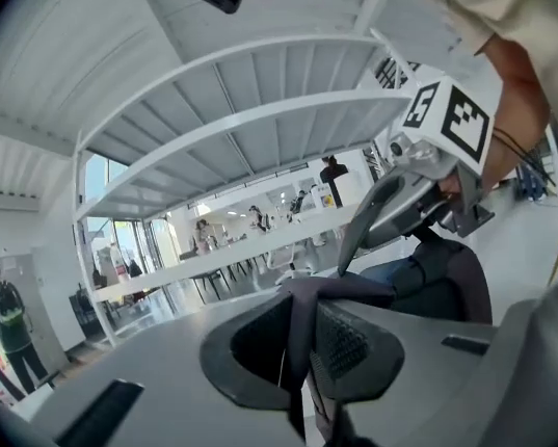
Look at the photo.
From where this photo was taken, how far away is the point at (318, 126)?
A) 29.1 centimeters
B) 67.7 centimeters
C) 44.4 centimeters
B
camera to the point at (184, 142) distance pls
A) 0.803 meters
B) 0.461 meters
B
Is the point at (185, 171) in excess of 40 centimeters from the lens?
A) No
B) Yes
B
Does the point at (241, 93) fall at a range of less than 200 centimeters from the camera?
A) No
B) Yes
B
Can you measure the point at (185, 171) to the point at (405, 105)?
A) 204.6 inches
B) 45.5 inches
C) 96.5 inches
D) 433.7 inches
B
